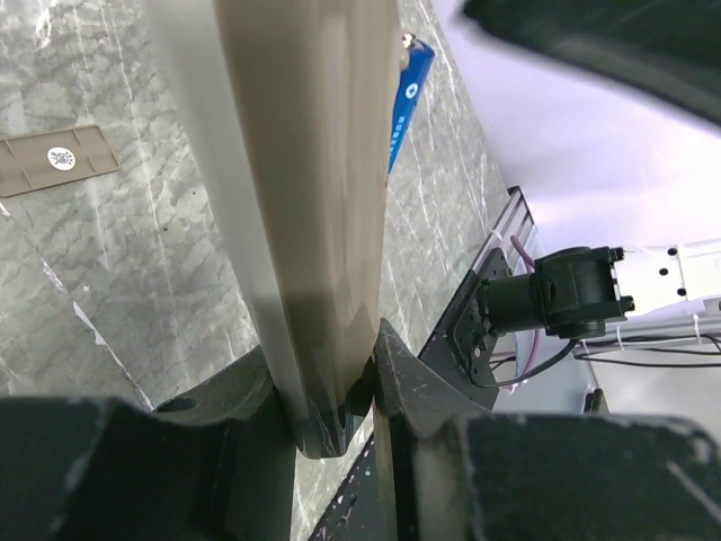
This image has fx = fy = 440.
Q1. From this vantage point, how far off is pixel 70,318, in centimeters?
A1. 19.4

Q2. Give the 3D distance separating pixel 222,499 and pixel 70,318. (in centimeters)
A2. 17.3

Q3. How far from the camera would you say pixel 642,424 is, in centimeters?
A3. 3.4

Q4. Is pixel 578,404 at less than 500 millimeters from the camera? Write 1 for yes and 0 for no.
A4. 0

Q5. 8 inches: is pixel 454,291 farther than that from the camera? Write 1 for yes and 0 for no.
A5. 1

